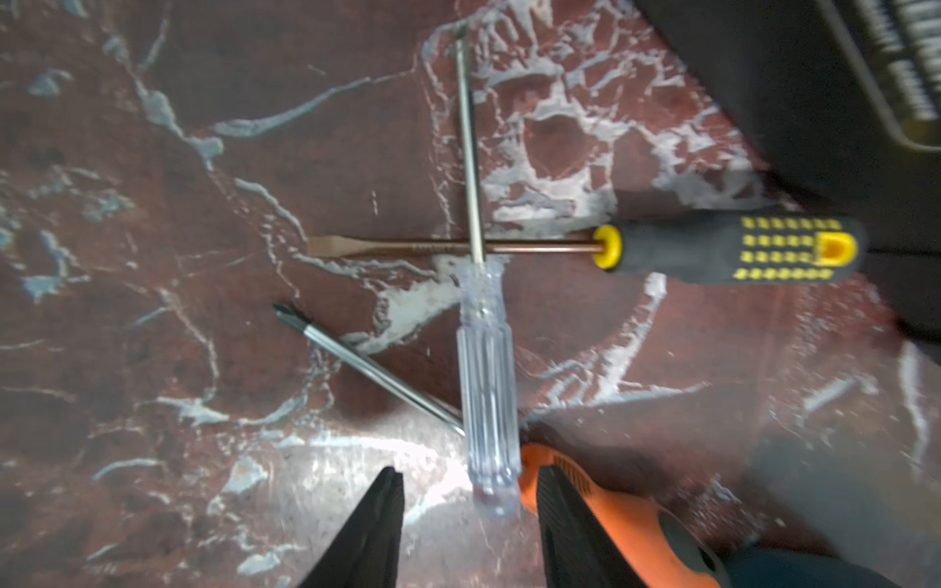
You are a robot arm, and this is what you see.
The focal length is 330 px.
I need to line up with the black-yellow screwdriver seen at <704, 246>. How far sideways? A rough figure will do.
About 3 in to the right.
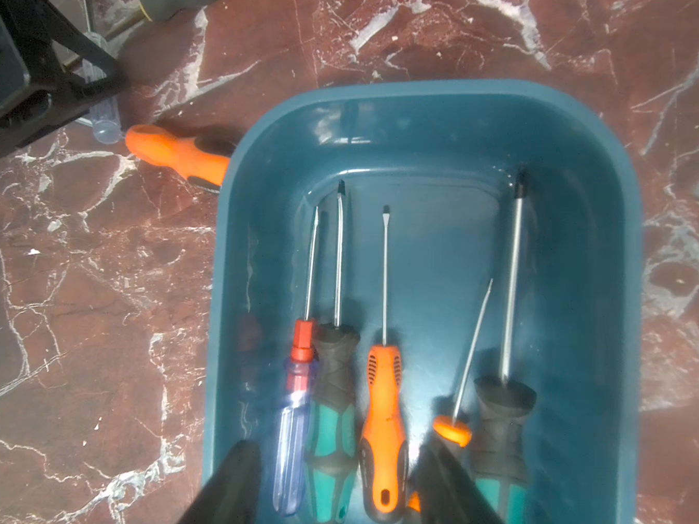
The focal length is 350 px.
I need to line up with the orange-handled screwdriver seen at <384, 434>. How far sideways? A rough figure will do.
About 1 in to the right.
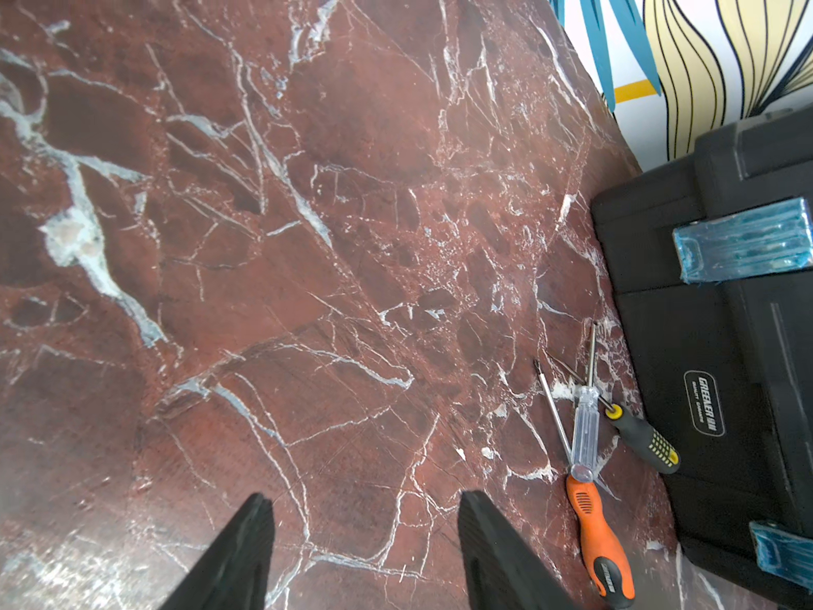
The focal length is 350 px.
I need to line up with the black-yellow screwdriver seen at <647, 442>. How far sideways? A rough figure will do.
About 10 in to the right.
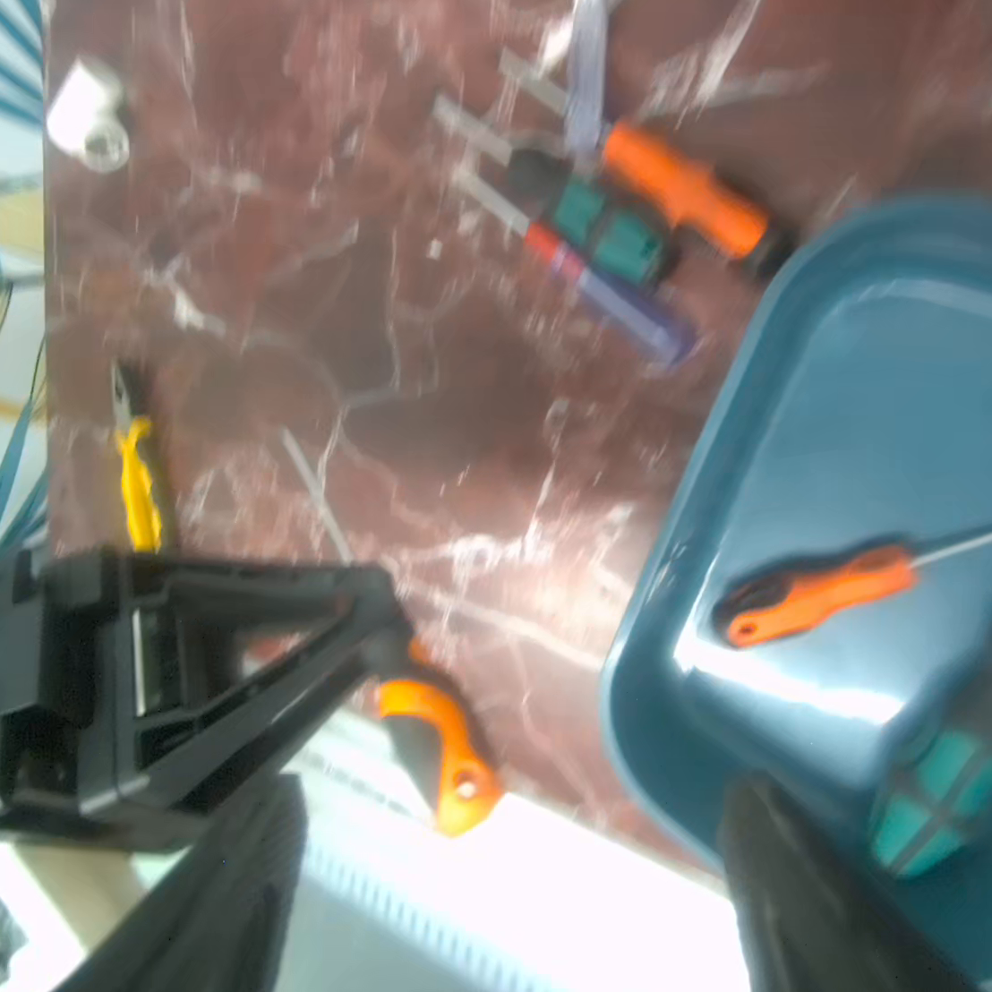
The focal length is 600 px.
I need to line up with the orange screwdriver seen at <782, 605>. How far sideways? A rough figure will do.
About 5 in to the right.
